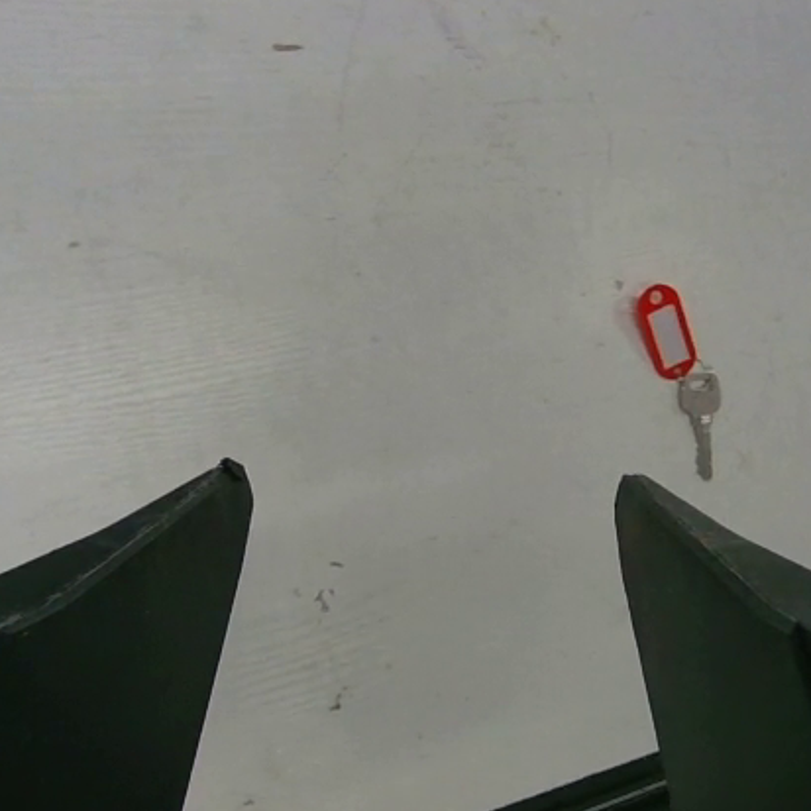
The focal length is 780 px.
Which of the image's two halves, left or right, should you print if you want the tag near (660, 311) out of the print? left
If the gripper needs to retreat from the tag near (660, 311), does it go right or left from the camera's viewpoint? left
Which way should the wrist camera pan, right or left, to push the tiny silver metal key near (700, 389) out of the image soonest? left
